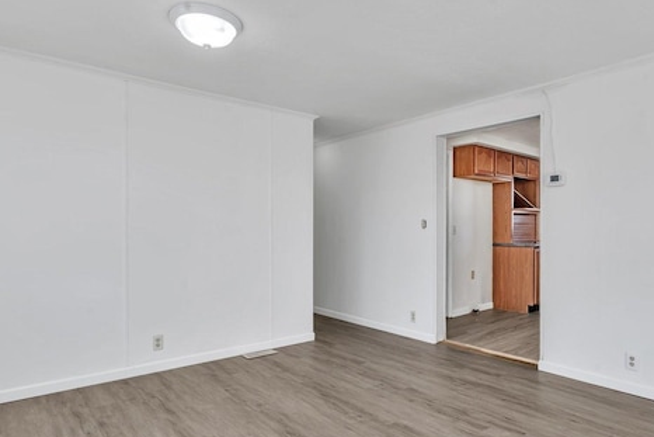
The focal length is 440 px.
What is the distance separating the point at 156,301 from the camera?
382cm

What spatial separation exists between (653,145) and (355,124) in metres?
3.01

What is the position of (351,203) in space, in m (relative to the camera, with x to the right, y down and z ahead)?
(0.33, -0.19, 5.62)

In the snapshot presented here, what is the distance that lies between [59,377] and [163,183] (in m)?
1.66

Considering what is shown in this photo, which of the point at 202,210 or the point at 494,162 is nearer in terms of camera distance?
the point at 202,210

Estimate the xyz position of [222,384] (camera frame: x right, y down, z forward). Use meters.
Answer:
(-0.80, 1.30, 3.45)

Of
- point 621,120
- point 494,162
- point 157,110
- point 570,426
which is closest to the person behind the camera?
point 570,426

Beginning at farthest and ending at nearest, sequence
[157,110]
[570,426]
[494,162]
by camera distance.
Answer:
[494,162]
[157,110]
[570,426]

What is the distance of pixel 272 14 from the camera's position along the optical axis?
259 cm

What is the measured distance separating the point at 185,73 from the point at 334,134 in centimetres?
235

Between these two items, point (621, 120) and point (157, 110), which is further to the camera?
point (157, 110)

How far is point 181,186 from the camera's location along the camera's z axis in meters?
3.99

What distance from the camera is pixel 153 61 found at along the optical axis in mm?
3381

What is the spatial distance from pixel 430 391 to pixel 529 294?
11.3 feet

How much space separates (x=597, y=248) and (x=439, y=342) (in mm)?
1945

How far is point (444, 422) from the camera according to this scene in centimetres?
264

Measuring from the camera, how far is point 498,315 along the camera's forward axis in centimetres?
582

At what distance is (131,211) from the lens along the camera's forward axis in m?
3.73

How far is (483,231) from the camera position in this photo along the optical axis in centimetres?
630

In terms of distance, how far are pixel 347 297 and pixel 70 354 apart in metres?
3.12

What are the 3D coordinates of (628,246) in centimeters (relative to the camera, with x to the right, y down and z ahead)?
(221, 21, 299)

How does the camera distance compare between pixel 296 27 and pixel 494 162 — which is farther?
pixel 494 162

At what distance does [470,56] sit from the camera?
3.07 metres
